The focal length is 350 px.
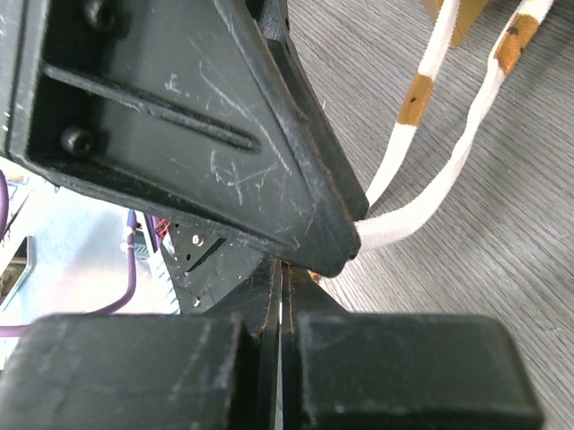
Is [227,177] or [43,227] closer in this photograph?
[227,177]

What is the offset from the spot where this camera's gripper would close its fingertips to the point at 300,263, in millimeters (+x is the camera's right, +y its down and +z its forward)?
(6, -6, -60)

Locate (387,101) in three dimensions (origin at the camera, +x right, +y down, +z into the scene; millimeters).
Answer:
(66, -76, 235)

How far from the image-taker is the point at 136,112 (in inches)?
3.46

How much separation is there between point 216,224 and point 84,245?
46.5 cm

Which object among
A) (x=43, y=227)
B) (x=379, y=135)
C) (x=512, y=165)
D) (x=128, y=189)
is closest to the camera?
(x=128, y=189)

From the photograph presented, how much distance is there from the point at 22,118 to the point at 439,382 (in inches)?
3.72

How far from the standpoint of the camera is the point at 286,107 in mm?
80

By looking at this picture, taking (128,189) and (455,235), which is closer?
(128,189)

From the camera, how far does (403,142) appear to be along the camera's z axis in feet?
0.62

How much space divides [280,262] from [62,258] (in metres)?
0.51

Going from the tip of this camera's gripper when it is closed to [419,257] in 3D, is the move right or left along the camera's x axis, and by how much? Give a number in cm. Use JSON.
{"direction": "right", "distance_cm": 7.7}

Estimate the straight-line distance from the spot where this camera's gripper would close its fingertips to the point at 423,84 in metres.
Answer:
0.10

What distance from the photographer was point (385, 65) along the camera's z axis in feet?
0.79

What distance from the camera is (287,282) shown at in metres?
0.10

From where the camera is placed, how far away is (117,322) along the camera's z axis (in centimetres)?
3.4

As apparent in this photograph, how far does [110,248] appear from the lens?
0.42 meters

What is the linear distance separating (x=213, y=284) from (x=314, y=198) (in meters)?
0.23

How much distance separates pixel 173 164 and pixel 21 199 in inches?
31.39

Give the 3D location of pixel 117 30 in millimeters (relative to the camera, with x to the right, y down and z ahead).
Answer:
(-41, -45, 84)

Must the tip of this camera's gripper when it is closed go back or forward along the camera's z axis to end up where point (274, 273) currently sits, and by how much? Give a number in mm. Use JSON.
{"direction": "back", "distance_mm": 37}

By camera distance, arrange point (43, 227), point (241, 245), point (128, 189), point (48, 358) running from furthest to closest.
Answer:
point (43, 227), point (241, 245), point (128, 189), point (48, 358)

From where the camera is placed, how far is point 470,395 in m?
0.03

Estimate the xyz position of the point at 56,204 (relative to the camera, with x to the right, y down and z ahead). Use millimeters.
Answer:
(-381, -16, 573)

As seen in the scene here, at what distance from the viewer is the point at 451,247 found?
189 millimetres

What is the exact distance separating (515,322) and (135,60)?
0.612 ft
